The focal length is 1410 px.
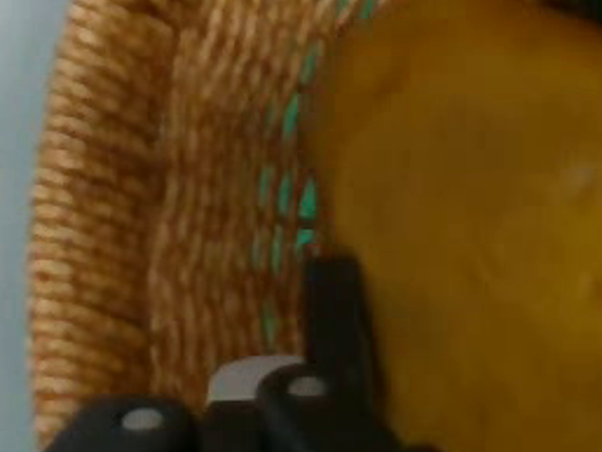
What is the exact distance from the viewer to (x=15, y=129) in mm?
287

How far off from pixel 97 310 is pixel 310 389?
0.214ft

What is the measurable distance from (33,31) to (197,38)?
0.277ft

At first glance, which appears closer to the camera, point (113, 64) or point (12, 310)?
point (113, 64)

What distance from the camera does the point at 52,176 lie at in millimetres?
198

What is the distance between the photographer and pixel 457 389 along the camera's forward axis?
18.2 cm

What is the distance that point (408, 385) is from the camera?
7.25 inches

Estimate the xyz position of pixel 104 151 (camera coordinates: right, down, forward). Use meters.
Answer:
(-0.028, -0.011, 0.202)

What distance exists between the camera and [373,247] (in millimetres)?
192

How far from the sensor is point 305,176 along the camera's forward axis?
0.228 m

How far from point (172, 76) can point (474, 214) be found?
0.178ft

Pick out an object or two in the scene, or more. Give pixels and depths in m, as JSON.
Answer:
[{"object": "yellow-brown potato", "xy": [509, 193], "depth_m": 0.185}]

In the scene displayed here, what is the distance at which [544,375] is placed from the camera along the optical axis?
17.9 cm

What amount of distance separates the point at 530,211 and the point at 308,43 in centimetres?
5.8

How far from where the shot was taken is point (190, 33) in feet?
0.702

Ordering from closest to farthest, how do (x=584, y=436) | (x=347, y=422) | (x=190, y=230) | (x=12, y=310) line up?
1. (x=347, y=422)
2. (x=584, y=436)
3. (x=190, y=230)
4. (x=12, y=310)

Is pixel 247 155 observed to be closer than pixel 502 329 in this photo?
No

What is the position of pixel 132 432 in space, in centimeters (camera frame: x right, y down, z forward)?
(-1.7, 2.0, 14.0)
